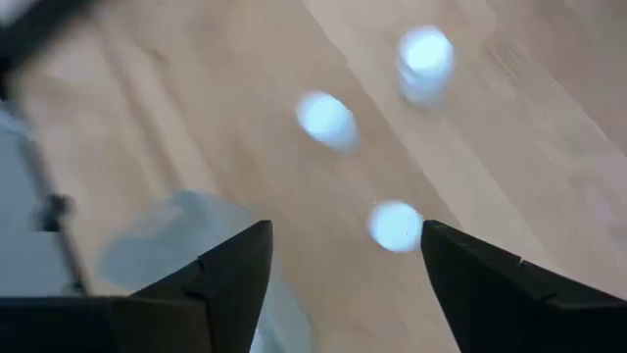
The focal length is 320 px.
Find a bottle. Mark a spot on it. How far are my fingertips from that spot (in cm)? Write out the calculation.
Where the fingertips would meet: pixel (345, 232), depth ≈ 10.9 cm
Bottle: pixel (396, 226), depth ≈ 24.5 cm
Ahead = object depth − fingertip depth = 24.5 − 10.9 = 13.6 cm
Right of the fingertips ≈ 5.2 cm
Down from the fingertips ≈ 1.8 cm
Distance = √(ahead² + right² + down²) = √(13.6² + 5.2² + 1.8²) = 14.7 cm
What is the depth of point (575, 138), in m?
0.276
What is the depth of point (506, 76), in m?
0.296
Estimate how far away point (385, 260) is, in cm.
31.2
